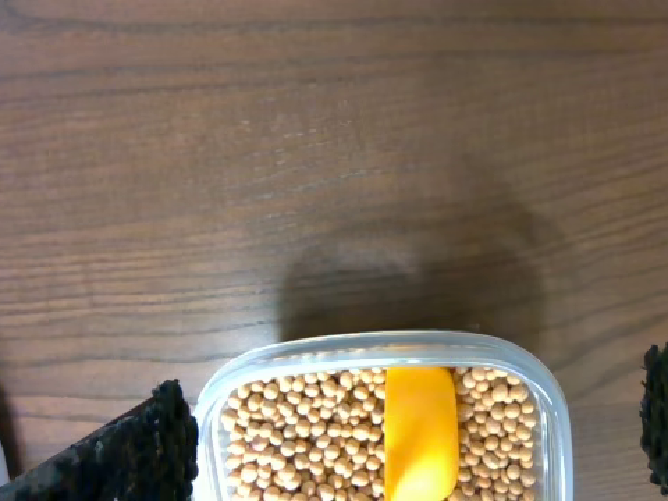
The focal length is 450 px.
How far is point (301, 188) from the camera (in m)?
0.243
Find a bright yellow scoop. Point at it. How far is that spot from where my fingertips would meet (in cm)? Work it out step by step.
Where the fingertips would meet: at (400, 414), depth ≈ 9.5 cm
Bright yellow scoop: at (422, 404), depth ≈ 18.8 cm
Forward = object depth - fingertip depth = 18.8 - 9.5 = 9.3 cm
Right of the fingertips ≈ 0.9 cm
Down from the fingertips ≈ 3.0 cm
Straight-line distance = sqrt(forward^2 + right^2 + down^2) = sqrt(9.3^2 + 0.9^2 + 3.0^2) = 9.8 cm
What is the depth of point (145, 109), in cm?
23.8
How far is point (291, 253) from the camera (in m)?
0.249
